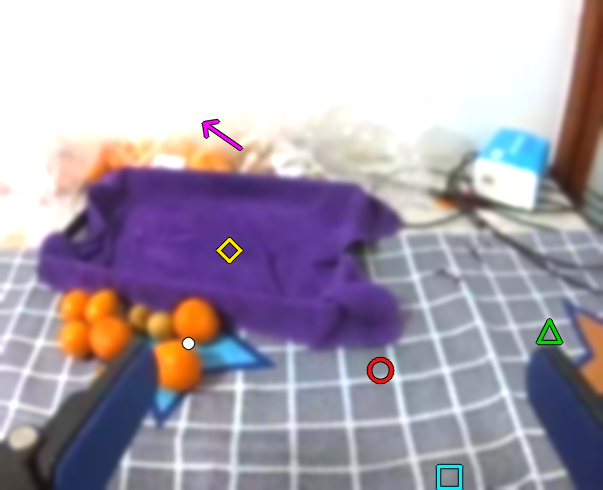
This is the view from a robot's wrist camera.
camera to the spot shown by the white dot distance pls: The camera is separated from the spot shown by the white dot by 367 millimetres.
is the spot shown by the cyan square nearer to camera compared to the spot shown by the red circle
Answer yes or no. Yes
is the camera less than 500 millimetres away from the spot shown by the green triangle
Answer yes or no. Yes
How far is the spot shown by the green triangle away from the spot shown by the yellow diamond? The spot shown by the green triangle and the spot shown by the yellow diamond are 343 millimetres apart.
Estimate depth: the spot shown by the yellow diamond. The photo places the spot shown by the yellow diamond at a depth of 476 millimetres.
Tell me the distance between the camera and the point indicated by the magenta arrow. The camera is separated from the point indicated by the magenta arrow by 610 millimetres.
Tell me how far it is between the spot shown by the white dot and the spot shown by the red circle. The direct distance between the spot shown by the white dot and the spot shown by the red circle works out to 166 millimetres.
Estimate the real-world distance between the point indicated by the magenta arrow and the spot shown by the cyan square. The vector from the point indicated by the magenta arrow to the spot shown by the cyan square has a length of 546 millimetres.
